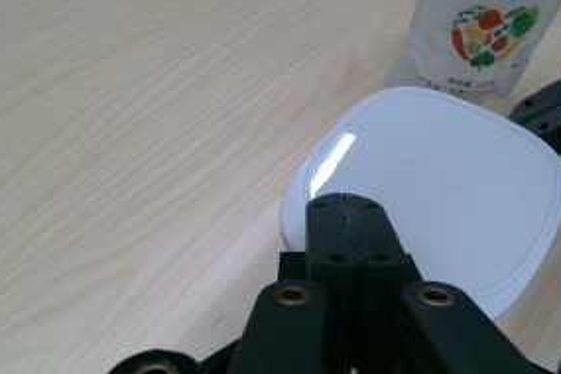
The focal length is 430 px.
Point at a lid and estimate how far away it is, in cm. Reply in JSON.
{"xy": [465, 178], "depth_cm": 12.1}
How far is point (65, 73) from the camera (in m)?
0.332
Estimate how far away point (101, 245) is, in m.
0.248
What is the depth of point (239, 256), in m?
0.246
